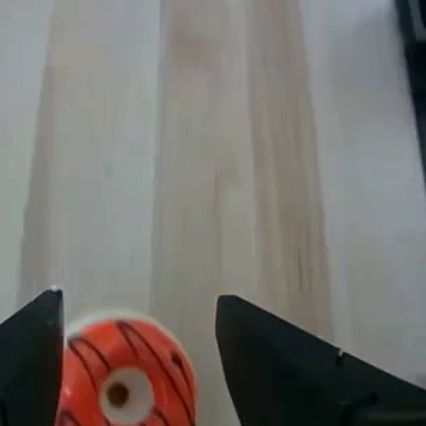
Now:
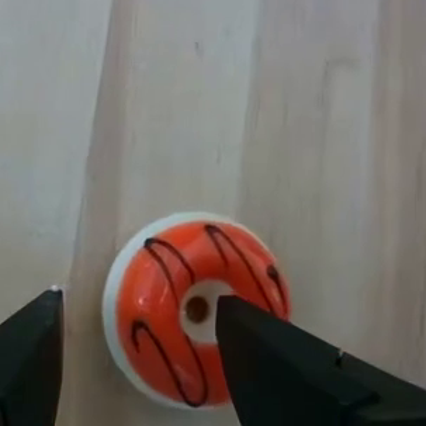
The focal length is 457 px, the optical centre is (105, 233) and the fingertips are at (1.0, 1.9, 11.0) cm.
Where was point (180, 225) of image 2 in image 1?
[98, 323]
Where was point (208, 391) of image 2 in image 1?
out of view
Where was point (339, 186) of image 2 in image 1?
[234, 278]
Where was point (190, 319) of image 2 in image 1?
[111, 405]
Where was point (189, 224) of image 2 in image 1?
[105, 322]
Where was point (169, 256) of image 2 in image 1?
[88, 353]
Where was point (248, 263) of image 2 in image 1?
[155, 353]
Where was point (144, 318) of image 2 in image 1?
[70, 408]
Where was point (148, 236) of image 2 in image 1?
[71, 336]
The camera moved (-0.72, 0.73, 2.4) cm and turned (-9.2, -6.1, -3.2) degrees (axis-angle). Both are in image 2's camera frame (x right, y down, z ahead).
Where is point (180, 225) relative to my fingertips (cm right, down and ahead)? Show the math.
Same point in image 1: (98, 323)
Lens distortion: small
Without the rotation = (98, 323) rotated by (9.2, 6.1, 3.2) degrees = (144, 249)
Shift in x = 144 - 180 = -36 px
Pixels from centre = 144 - 105 = 39 px
Depth = (focal length · move right - pixels from centre · move ahead) / shift = (457 · (-0.72) - 39 · 2.4) / (-36) = (-329.04 - 93.6) / (-36) = -422.64 / (-36) = 11.7 cm
Right of the camera = (x - centre x) · depth / focal length = (180 - 105) · 11.7 / 457 = 1.9 cm
Down from the camera = (y - centre y) · depth / focal length = (225 - 233) · 11.7 / 457 = -0.2 cm
Offset = (right, down, depth) - fingertips = (1.9, -0.2, 11.7) - (1.0, 1.9, 11.0) = (0.9, -2.1, 0.7) cm
If I closed now, would that point be between the fingertips? no
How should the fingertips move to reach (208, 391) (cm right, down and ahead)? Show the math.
Same point in image 1: out of view, so can't triangulate
Depth by eye ≈ 10.7 cm
Right of the camera = (x - centre x) · depth / focal length = (208 - 105) · 10.7 / 457 = 2.4 cm
Down from the camera = (y - centre y) · depth / focal length = (391 - 233) · 10.7 / 457 = 3.7 cm
Offset = (right, down, depth) - fingertips = (2.4, 3.7, 10.7) - (1.0, 1.9, 11.0) = (1.4, 1.8, -0.3) cm
If I closed now, would that point be between the fingertips? maybe
